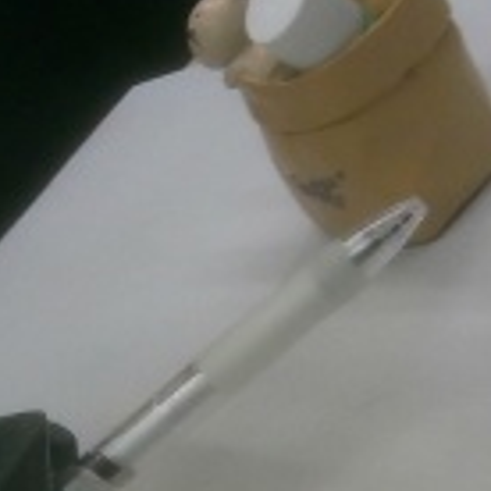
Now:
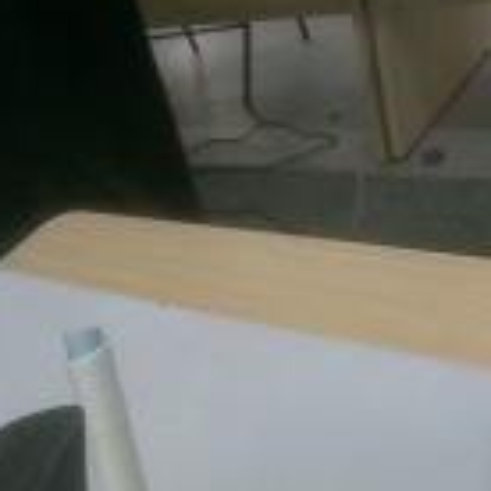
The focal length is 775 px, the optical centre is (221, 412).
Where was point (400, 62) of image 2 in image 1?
out of view
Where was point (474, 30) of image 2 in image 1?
out of view
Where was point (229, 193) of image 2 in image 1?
hidden
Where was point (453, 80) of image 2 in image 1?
out of view
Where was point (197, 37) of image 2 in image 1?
out of view
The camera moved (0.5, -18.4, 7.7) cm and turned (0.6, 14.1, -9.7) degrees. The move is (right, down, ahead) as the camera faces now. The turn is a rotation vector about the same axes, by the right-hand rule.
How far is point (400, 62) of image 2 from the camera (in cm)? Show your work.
Same point in image 1: out of view, so can't triangulate
Depth ~ 161.0 cm
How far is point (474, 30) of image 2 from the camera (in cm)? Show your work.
Same point in image 1: out of view, so can't triangulate
Depth ~ 185.7 cm
